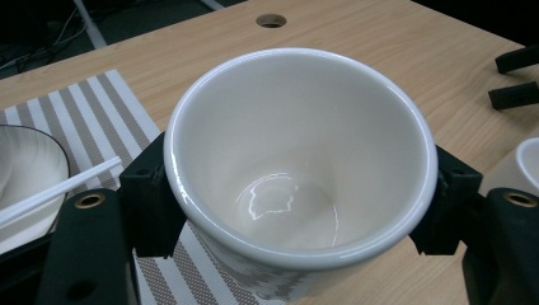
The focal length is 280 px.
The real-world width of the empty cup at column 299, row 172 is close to 72 mm.
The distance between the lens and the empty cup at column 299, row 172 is 129 mm.
